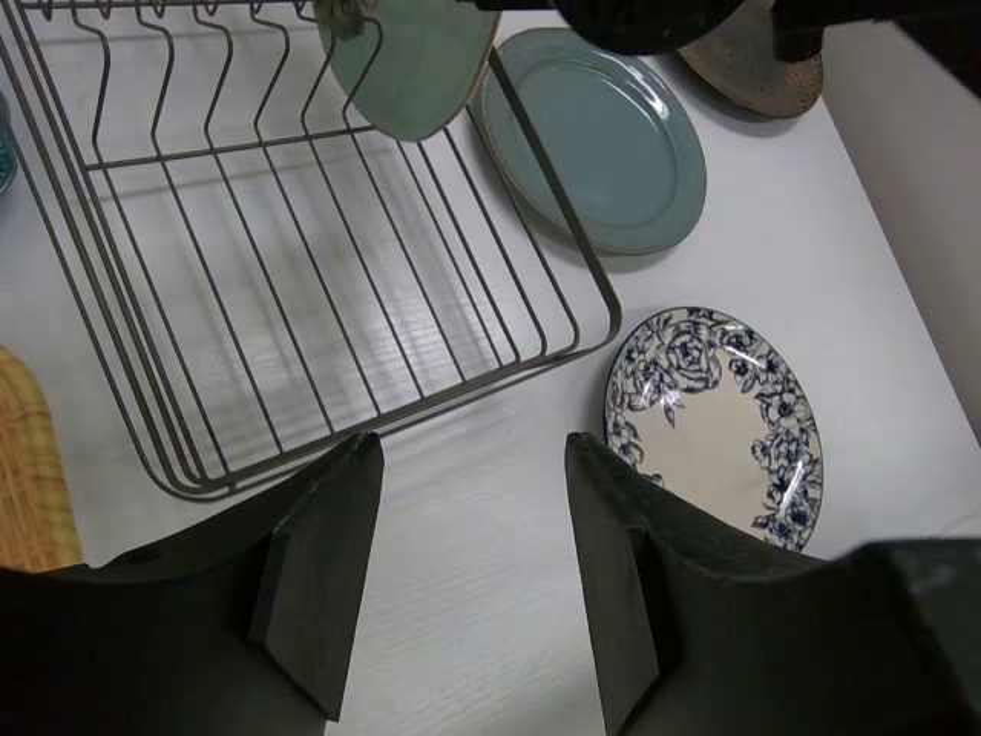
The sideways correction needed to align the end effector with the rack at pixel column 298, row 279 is 0.119 meters left.
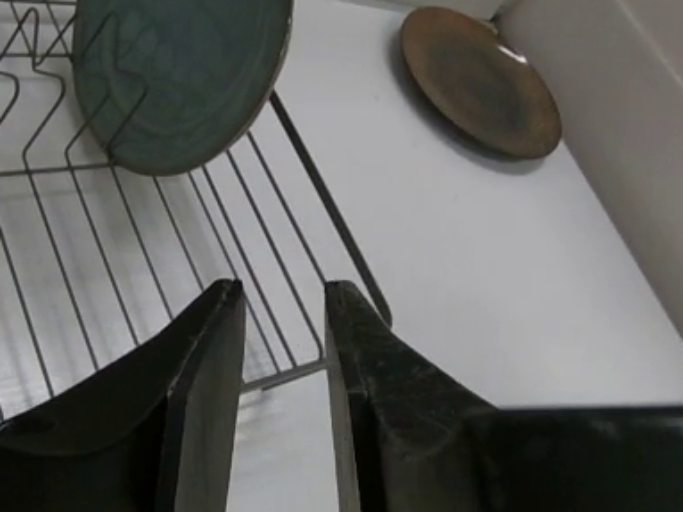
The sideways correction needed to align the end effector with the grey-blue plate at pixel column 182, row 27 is 0.077 meters left.
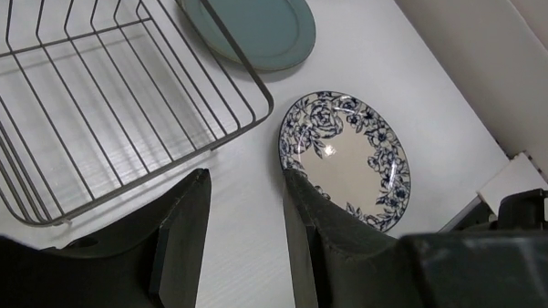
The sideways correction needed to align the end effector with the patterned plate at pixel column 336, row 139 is 0.118 meters right.
